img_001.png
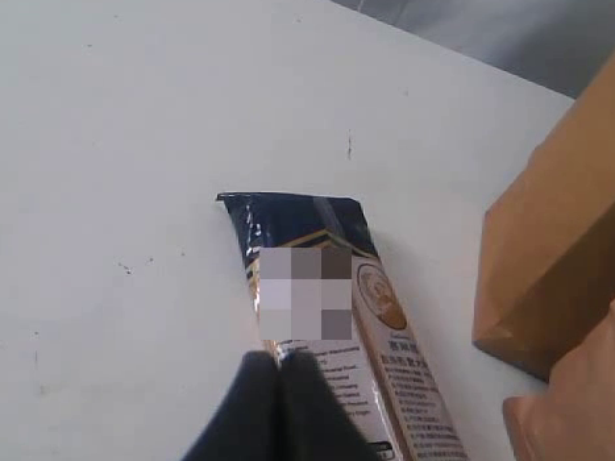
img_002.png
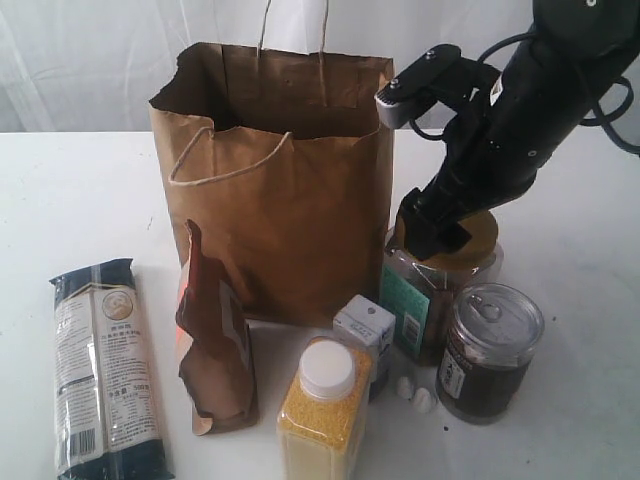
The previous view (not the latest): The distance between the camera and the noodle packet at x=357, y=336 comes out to 33.1 cm.
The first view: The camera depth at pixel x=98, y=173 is 37.8 cm.
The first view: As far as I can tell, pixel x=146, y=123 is 43.0 cm from the camera.
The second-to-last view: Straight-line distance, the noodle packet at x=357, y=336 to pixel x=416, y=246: 14.1 cm.
